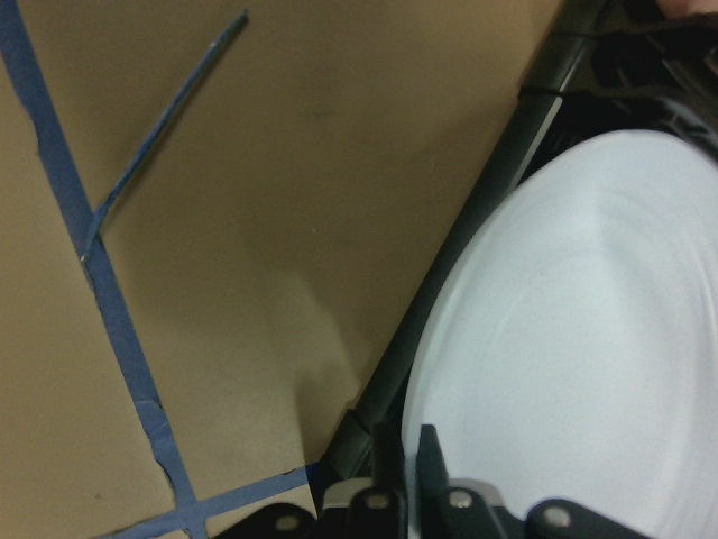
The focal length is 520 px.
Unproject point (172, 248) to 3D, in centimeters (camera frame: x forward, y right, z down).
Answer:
(19.7, -7.2, -0.9)

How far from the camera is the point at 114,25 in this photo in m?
0.174

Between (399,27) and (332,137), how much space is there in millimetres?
49

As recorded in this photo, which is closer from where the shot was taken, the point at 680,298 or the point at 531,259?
the point at 531,259

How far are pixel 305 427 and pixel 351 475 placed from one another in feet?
0.095

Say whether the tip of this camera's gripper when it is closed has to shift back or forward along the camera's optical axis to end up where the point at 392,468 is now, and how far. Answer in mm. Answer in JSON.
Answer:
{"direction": "back", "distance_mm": 30}

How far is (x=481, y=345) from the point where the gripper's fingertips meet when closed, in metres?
0.051

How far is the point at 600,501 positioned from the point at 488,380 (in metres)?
0.079

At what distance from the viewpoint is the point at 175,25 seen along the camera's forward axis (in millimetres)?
179

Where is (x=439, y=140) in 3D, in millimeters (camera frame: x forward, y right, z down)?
(216, 32, -54)

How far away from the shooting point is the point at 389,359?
0.229 m

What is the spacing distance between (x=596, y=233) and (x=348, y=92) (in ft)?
0.354

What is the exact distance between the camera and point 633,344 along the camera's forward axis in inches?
8.48

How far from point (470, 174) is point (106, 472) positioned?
195 millimetres

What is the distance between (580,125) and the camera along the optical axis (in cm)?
21.0

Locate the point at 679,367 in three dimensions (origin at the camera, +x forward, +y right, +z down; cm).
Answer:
(22.6, 13.8, 4.2)

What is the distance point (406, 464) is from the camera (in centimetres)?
14.1

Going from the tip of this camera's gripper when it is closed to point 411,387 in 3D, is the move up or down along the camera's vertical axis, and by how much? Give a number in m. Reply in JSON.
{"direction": "up", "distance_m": 0.022}

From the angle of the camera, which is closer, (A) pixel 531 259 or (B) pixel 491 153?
(A) pixel 531 259

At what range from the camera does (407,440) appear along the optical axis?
153 millimetres

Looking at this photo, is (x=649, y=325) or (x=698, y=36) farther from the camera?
(x=649, y=325)

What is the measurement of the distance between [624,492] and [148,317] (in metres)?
0.207

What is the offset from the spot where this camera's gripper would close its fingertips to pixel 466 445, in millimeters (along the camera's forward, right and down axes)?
(25, 25, 4)

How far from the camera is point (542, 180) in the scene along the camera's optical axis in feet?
0.579

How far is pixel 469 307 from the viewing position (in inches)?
6.94
